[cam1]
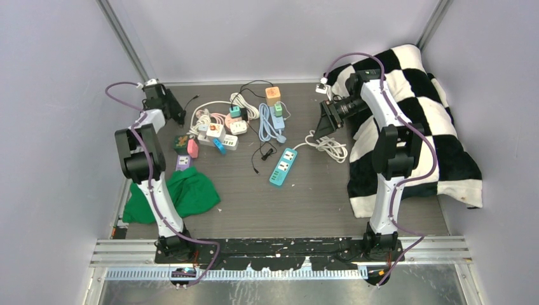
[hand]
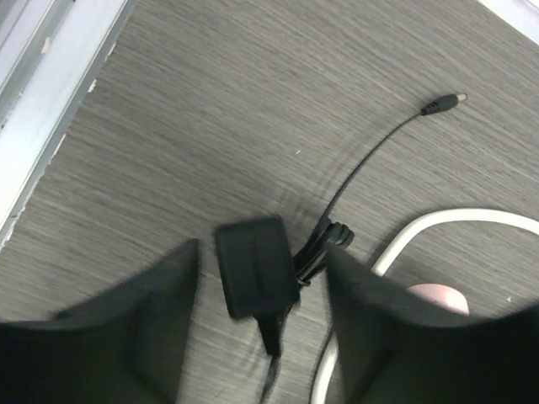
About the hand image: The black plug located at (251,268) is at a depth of 15.6 cm.
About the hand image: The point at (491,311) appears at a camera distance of 22.4 cm.
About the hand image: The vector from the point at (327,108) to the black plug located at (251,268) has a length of 9.9 cm.
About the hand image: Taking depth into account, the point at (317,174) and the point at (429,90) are 8.7 cm apart.
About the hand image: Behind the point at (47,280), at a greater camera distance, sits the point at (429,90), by 4.7 cm.
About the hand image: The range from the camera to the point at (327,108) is 20.0 cm.
